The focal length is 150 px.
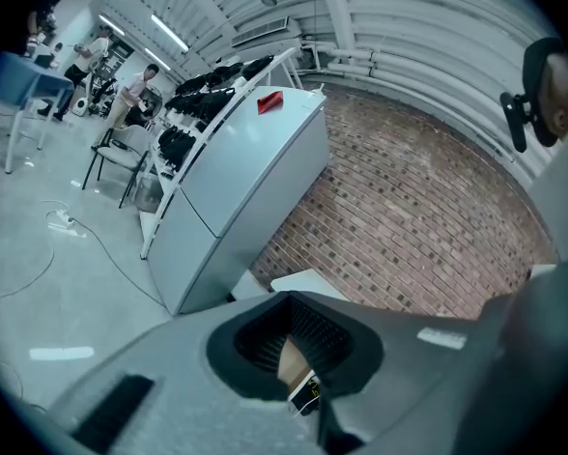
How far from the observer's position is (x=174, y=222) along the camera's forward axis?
0.774 m

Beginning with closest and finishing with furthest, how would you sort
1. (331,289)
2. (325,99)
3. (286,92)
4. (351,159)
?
(325,99) → (286,92) → (331,289) → (351,159)

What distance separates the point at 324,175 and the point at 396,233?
0.691 m

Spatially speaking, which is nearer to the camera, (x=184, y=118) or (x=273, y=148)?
(x=273, y=148)

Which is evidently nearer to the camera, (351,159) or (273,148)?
(273,148)

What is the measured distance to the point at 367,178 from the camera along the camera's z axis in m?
0.972

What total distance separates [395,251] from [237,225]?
995 mm

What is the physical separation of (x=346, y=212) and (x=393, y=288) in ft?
2.033

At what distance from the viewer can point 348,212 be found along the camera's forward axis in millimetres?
993

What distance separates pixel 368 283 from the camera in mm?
861

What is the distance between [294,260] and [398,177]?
3.312 feet

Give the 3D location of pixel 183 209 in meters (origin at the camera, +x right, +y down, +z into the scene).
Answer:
(-0.593, -0.104, 0.754)

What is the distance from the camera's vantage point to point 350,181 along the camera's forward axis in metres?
1.020

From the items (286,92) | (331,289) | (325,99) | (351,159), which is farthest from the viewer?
(351,159)

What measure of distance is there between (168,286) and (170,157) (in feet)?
2.655

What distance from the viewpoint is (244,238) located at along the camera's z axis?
2.712 ft

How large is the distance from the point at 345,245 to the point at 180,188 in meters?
1.166

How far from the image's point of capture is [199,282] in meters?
0.733

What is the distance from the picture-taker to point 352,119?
1.087m

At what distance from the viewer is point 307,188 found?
1057mm

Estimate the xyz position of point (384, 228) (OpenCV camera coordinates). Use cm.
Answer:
(68.7, 1.1, 87.7)

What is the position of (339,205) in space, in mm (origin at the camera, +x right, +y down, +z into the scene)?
(410, -163, 1025)
